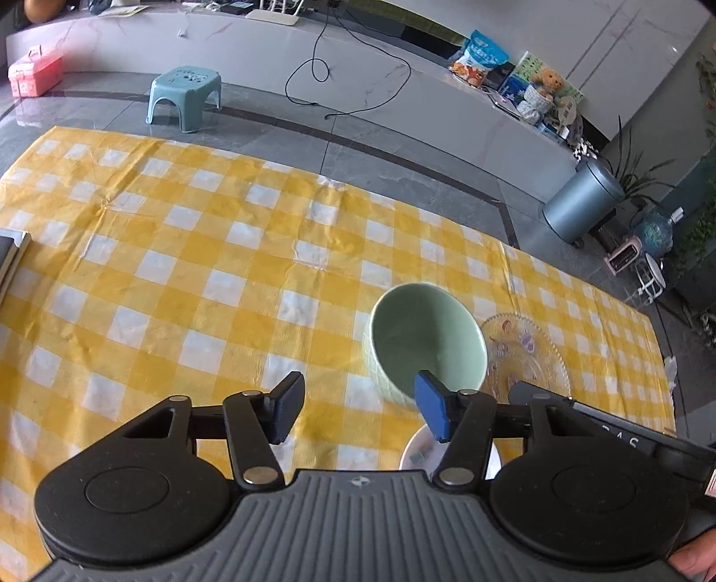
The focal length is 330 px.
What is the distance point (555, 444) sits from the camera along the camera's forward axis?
2.50 inches

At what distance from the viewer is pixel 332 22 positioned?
0.970 metres

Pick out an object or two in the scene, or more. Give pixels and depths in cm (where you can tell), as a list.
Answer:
- clear glass plate (528,354)
- yellow checked tablecloth (179,269): 23.3 cm
- small white sticker plate (421,450): 22.7 cm
- blue stool (186,96): 74.4 cm
- pale green bowl (425,336): 25.7 cm

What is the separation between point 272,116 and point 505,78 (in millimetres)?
1030

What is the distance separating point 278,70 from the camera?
39.56 inches

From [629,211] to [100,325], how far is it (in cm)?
254.7

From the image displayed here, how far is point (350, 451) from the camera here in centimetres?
21.3

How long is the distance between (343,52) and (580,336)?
3.755 feet

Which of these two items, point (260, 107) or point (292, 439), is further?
point (260, 107)

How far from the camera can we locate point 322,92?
1.092 metres

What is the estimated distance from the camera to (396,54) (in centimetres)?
100.5

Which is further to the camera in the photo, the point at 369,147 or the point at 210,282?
the point at 369,147

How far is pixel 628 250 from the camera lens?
1329mm

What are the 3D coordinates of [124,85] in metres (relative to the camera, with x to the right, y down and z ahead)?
(-0.931, -0.847, 0.867)

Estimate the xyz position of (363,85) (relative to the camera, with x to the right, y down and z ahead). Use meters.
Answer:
(0.016, -0.794, 1.063)

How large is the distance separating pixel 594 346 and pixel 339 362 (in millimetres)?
369

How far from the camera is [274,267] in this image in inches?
10.43

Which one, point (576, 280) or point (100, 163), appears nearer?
point (100, 163)
